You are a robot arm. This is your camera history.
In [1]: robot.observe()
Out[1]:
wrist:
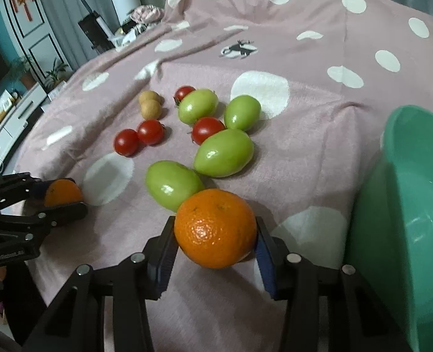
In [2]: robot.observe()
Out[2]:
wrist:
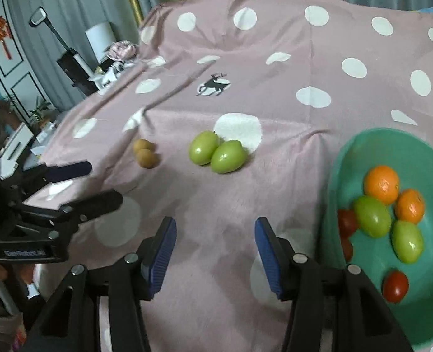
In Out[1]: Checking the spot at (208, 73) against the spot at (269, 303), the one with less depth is the spot at (269, 303).
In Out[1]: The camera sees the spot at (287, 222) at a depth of 0.13 m.
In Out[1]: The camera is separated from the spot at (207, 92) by 0.19 m.
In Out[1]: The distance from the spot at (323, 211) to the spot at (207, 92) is 0.16 m.
